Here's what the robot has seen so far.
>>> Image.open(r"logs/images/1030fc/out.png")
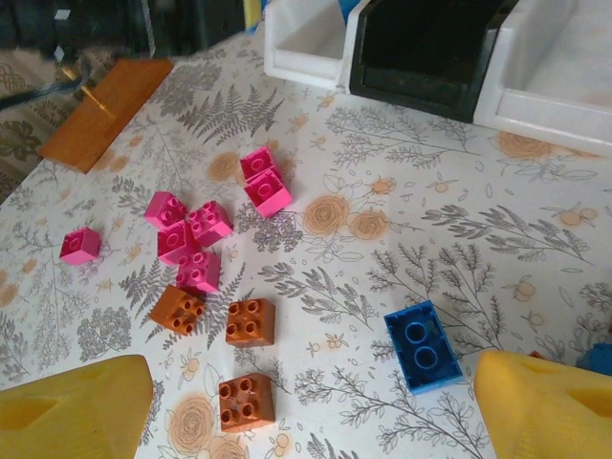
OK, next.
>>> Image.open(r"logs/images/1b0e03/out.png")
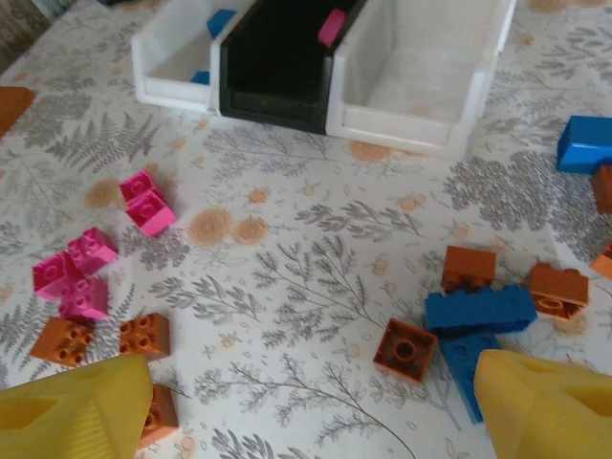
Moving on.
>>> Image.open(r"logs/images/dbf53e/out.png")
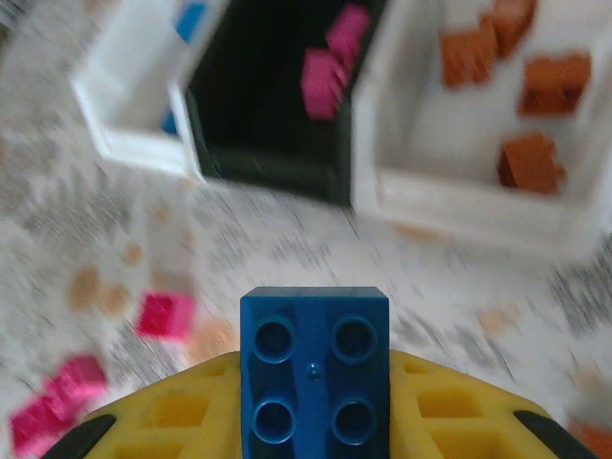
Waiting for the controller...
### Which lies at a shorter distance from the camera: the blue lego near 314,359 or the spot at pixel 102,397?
blue lego near 314,359

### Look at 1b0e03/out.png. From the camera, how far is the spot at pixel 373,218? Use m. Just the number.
0.315

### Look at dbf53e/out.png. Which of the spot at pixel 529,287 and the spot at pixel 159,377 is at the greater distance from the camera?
spot at pixel 159,377

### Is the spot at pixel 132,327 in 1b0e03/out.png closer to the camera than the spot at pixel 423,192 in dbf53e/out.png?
No

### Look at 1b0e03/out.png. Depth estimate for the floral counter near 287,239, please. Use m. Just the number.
0.323

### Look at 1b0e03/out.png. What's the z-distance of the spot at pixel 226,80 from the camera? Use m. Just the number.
0.366

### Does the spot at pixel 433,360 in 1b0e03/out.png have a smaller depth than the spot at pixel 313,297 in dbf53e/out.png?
No

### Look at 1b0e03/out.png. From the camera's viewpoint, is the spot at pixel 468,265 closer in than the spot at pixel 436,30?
Yes

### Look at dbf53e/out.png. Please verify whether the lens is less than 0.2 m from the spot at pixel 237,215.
No

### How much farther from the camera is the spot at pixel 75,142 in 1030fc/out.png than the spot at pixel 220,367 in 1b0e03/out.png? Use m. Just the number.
0.258

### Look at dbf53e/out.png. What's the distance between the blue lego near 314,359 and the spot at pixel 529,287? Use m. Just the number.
0.174

